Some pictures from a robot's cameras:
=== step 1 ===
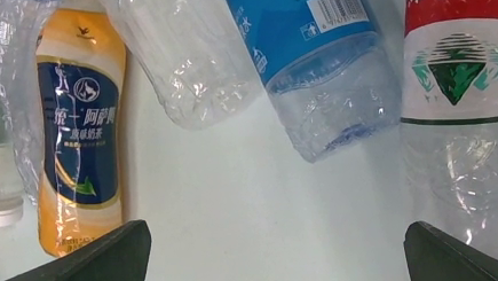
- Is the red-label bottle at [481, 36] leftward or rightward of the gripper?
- right
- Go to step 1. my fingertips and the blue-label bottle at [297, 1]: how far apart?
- 10.9 cm
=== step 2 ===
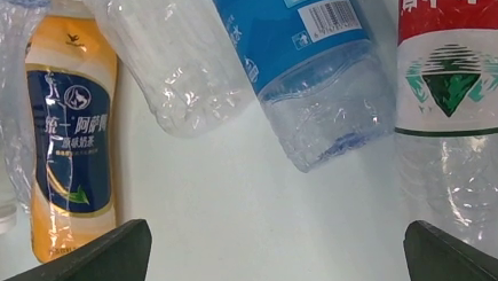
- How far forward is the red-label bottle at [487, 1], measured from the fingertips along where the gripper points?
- 6.2 cm
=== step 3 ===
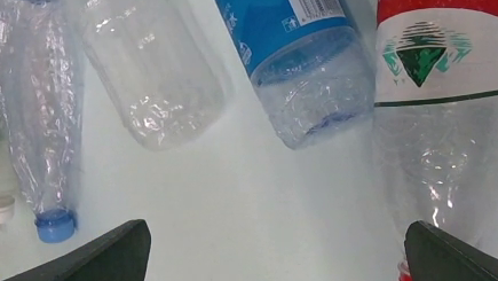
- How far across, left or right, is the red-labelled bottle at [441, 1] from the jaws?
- 6.6 cm right
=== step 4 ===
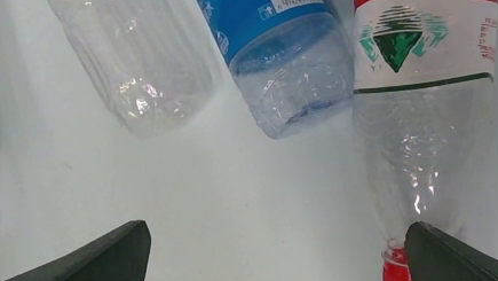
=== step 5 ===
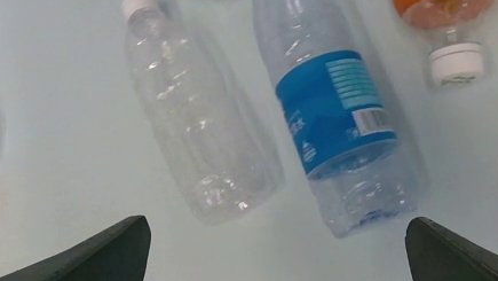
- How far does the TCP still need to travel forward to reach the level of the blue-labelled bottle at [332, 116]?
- 11.6 cm
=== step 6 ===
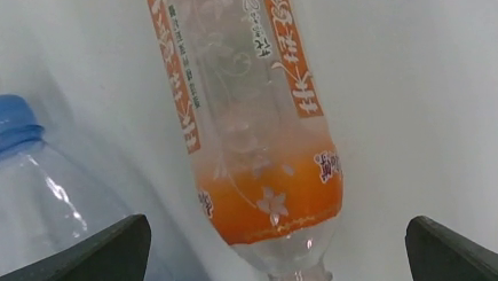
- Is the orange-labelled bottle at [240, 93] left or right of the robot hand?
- left
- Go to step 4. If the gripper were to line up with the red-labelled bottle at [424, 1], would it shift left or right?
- right
